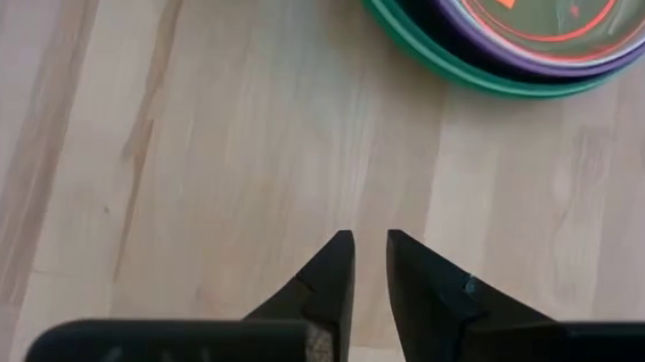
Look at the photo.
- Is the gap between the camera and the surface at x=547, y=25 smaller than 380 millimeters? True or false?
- True
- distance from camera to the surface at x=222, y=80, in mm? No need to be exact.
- 238 millimeters
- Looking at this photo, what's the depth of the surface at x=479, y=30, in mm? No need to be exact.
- 199 millimeters
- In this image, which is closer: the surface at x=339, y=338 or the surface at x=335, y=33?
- The surface at x=339, y=338
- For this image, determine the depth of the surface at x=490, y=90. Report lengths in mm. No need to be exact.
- 217 millimeters
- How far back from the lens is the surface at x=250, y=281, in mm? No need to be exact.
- 233 millimeters
